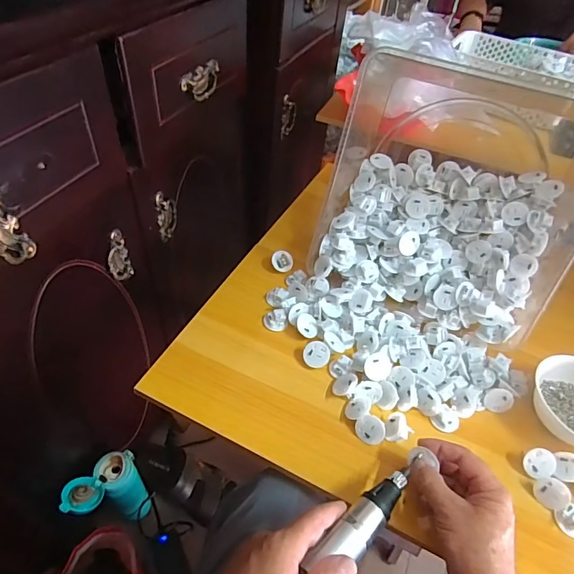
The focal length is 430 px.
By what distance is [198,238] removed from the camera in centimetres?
78.8

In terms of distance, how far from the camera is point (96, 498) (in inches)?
26.89

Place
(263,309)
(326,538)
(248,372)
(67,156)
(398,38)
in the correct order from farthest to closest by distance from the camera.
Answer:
(398,38)
(263,309)
(248,372)
(67,156)
(326,538)

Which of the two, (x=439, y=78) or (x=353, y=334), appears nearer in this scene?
(x=353, y=334)

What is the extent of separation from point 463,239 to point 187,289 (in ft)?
1.632

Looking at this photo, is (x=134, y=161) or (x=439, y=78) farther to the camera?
(x=439, y=78)

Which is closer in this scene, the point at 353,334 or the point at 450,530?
the point at 450,530

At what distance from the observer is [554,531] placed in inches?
17.21

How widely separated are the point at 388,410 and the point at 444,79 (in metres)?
0.605

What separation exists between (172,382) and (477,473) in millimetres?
333

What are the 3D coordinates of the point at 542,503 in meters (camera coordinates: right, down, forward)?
(0.269, 0.228, 0.449)

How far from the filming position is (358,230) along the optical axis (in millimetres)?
594

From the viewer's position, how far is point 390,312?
0.580 metres

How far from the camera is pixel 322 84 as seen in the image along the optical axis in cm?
97.3

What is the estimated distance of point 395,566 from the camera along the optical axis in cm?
81.4

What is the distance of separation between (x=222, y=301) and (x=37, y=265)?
0.226 metres

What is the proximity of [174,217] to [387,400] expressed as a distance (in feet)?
1.423

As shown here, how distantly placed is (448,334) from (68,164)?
1.616 ft

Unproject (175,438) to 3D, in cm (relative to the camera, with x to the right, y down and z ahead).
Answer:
(-24.4, 33.1, 93.4)

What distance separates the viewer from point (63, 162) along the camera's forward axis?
0.442 m

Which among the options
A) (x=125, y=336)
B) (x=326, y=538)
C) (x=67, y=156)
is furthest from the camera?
(x=125, y=336)

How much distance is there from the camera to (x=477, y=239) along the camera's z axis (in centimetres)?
58.0

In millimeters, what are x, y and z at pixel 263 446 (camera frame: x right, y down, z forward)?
(-25, 175, 468)
